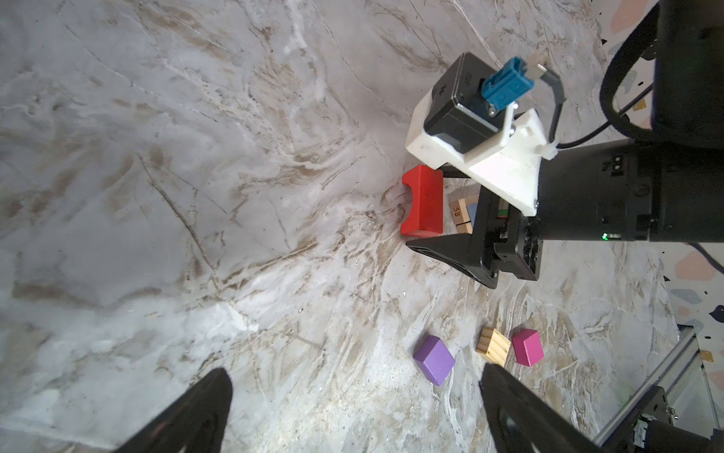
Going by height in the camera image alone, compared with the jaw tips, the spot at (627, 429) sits lower.
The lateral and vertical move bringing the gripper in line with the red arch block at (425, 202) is 6.6 cm right and 0.5 cm up.
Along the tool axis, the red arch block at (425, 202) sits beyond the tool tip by 17.0 cm.
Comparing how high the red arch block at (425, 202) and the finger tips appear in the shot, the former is higher.
